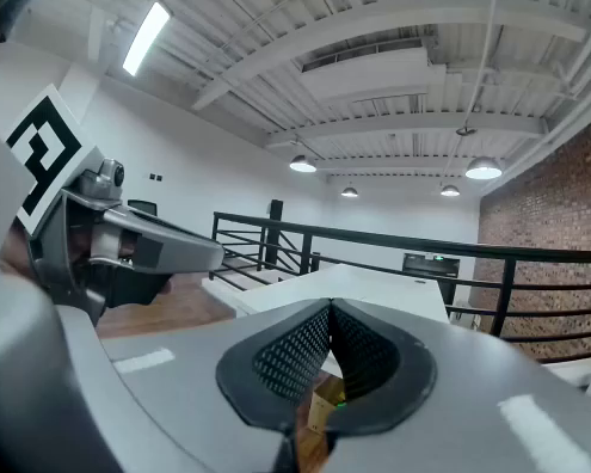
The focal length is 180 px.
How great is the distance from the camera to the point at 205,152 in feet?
10.602

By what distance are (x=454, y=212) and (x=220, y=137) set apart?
6.507m

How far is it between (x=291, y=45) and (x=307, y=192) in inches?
178.95

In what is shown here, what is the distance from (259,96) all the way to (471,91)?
329.0 cm

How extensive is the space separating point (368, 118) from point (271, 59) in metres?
1.944

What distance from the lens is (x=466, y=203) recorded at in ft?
12.533

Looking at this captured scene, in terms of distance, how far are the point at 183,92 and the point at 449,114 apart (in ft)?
14.830

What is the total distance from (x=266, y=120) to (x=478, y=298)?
7.092 m

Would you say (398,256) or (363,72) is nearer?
(363,72)

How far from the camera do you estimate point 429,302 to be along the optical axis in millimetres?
536

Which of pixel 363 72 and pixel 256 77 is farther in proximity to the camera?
pixel 256 77

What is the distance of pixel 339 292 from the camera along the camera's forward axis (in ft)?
2.193

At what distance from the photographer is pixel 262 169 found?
14.084 ft

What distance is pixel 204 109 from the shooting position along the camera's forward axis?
9.515 ft

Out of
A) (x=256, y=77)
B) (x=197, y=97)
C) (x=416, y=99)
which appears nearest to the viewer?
(x=416, y=99)

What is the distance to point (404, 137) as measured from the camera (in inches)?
116.60

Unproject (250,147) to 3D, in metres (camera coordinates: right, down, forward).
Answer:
(-1.115, -2.026, 3.905)

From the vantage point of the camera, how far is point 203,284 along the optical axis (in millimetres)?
2340

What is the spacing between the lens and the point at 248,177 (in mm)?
4087

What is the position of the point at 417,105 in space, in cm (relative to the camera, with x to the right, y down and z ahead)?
(180.0, -198.1, 190.2)

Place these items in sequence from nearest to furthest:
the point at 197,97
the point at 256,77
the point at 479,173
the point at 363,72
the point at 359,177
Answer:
the point at 363,72 < the point at 479,173 < the point at 256,77 < the point at 197,97 < the point at 359,177

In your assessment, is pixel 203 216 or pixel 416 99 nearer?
pixel 416 99

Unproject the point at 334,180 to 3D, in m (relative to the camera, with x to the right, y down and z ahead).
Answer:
(1.442, -2.073, 6.393)
